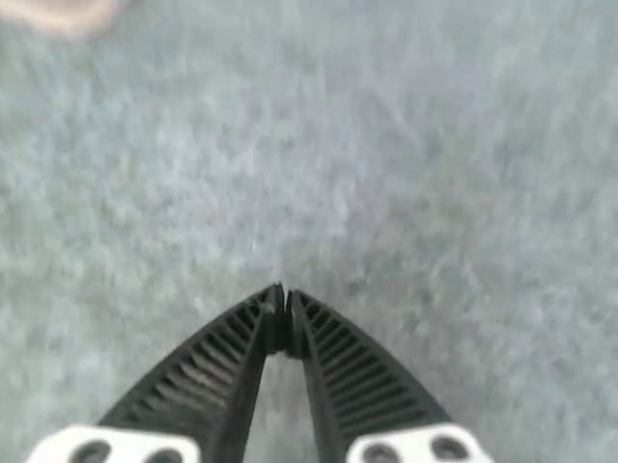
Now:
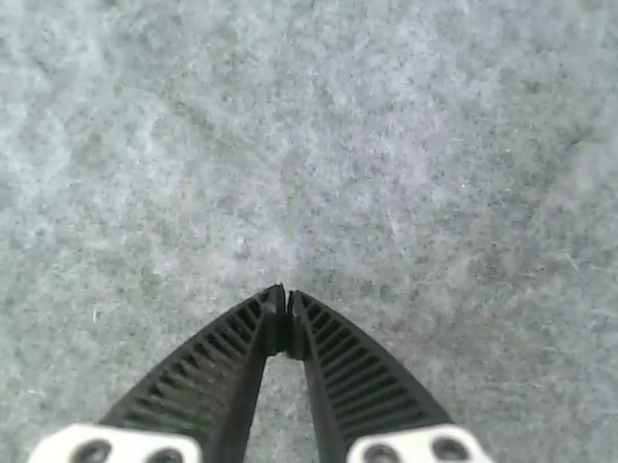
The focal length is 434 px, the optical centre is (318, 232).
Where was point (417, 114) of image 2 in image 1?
[197, 211]
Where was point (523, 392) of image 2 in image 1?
hidden
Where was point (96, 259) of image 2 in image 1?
out of view
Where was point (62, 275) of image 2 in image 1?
out of view
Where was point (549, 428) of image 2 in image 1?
hidden
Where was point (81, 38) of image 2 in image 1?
out of view
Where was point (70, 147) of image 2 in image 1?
out of view
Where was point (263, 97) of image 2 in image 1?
[51, 244]
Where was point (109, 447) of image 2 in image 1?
on the gripper
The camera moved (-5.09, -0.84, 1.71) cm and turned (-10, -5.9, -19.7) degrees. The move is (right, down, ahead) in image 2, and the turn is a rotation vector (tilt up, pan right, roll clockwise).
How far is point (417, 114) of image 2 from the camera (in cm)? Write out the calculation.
In image 1: (197, 211)
Lens distortion: small
Corrected for the turn = (197, 211) rotated by (10, 5.9, 19.7) degrees = (267, 104)
Disparity in x = 267 − 417 = -150 px
Pixels from centre = 267 − 318 = -51 px
Depth = (focal length × move right − pixels from centre × move ahead) / disparity = (434 × (-5.09) − (-51) × 1.71) / (-150) = (-2209.06 − (-87.21)) / (-150) = -2121.85 / (-150) = 14.1 cm
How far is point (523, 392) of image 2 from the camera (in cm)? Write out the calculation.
In image 1: hidden, so can't triangulate
Depth by eye ≈ 13.5 cm
